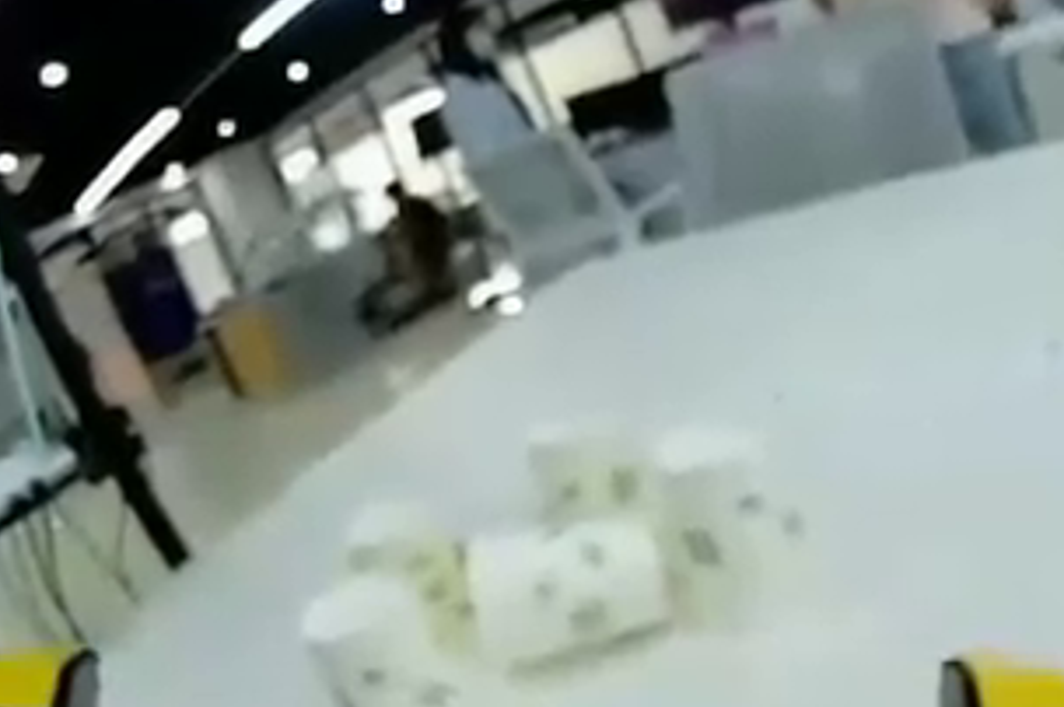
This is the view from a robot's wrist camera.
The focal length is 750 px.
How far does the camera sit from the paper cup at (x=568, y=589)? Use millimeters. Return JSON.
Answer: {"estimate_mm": 306}
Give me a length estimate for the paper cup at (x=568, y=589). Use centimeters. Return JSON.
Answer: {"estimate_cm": 8.3}
